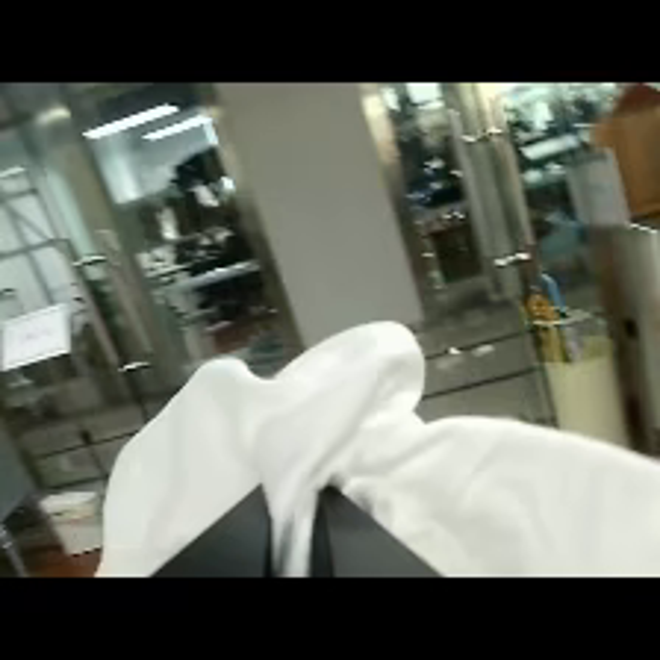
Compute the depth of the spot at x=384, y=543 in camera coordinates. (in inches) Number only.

5.8

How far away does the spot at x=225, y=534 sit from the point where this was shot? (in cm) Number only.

15.1

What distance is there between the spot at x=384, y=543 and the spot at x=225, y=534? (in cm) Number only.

3.5

